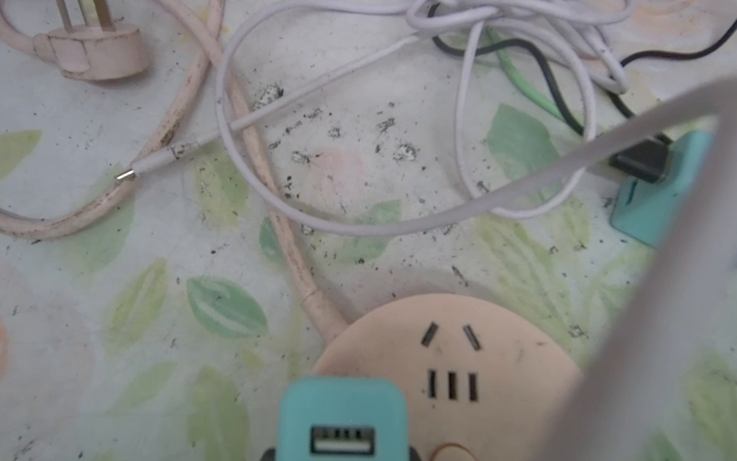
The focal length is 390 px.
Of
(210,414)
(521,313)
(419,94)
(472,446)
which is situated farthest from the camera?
(419,94)

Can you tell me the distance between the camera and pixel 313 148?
177 millimetres

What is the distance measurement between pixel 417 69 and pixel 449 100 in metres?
0.022

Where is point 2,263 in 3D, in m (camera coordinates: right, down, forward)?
(-0.153, 0.013, 0.148)

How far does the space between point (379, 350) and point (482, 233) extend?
74 mm

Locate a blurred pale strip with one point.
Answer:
(670, 310)

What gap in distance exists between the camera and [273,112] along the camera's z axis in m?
0.181

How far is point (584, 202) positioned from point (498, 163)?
0.130 feet

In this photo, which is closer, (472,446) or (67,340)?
(472,446)

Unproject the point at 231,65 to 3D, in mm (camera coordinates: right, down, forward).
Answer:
(-68, -76, 189)

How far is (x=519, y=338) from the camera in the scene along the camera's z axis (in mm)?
127

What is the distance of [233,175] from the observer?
0.170 metres

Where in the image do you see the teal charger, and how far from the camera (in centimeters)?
(343, 439), 7.2 centimeters

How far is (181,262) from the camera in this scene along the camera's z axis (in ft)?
0.507

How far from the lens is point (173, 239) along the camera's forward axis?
6.20 inches

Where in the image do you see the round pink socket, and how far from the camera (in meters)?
[485, 361], 0.123 meters

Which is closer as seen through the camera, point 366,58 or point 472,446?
point 472,446

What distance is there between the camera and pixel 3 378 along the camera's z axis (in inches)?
5.27

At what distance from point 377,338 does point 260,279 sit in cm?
5.8

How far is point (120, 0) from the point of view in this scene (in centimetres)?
19.8
